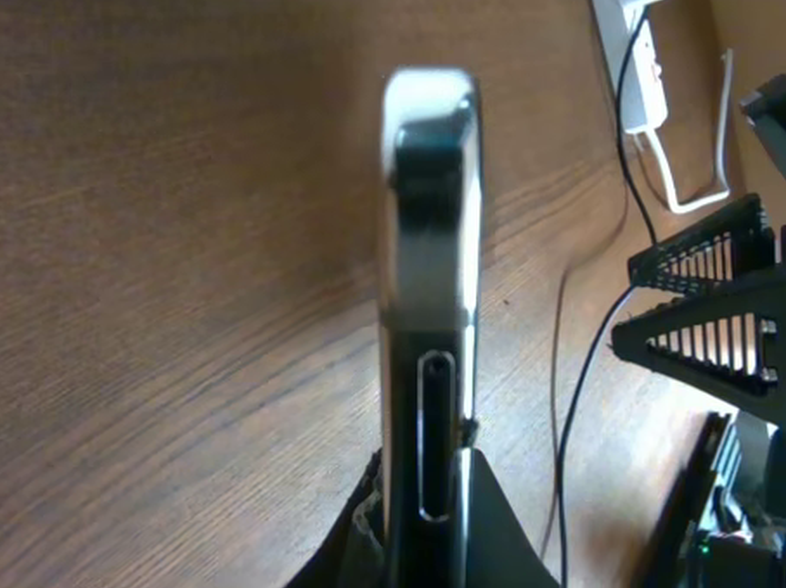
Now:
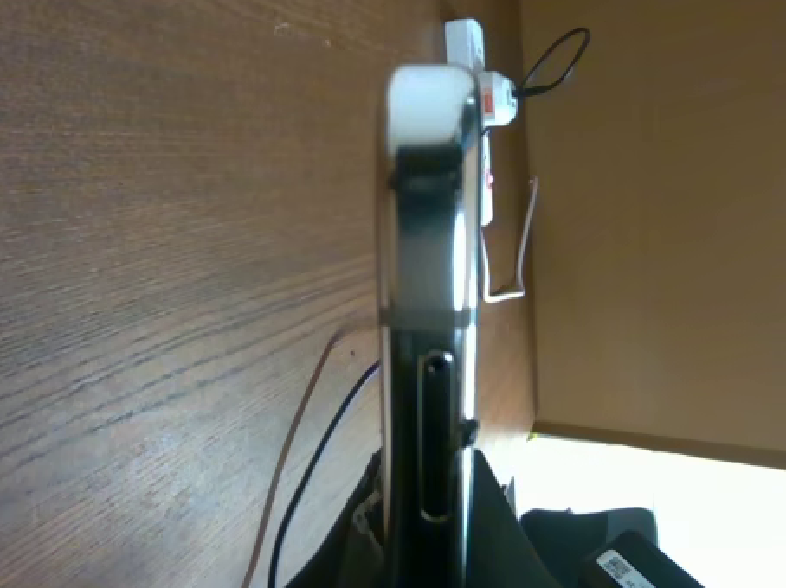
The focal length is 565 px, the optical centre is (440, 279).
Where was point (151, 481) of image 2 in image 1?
[296, 464]
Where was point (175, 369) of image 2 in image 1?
[300, 355]
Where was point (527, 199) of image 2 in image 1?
[720, 81]
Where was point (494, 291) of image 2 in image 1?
[686, 198]
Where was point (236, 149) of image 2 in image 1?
[324, 118]
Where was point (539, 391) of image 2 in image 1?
hidden
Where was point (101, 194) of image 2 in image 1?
[185, 201]
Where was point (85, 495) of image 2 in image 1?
[231, 485]
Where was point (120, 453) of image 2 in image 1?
[258, 443]
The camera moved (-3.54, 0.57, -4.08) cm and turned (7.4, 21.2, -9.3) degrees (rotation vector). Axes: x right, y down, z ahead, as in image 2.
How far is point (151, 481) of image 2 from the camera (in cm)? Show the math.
Same point in image 1: (296, 464)
Lens distortion: small
Without the rotation = (296, 464) rotated by (-7.4, -21.2, 9.3) degrees = (-26, 545)
Disparity in x = -26 - 151 = -177 px
Pixels from centre = -26 - 440 = -466 px
Depth = (focal length * move right - pixels from centre * move ahead) / disparity = (565 * (-3.54) - (-466) * (-4.08)) / (-177) = (-2000.1 - 1901.28) / (-177) = -3901.38 / (-177) = 22.0 cm
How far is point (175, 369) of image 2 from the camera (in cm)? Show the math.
Same point in image 1: (300, 355)
Lens distortion: small
Without the rotation = (300, 355) rotated by (-7.4, -21.2, 9.3) degrees = (15, 405)
Disparity in x = 15 - 175 = -160 px
Pixels from centre = 15 - 440 = -425 px
Depth = (focal length * move right - pixels from centre * move ahead) / disparity = (565 * (-3.54) - (-425) * (-4.08)) / (-160) = (-2000.1 - 1734) / (-160) = -3734.1 / (-160) = 23.3 cm
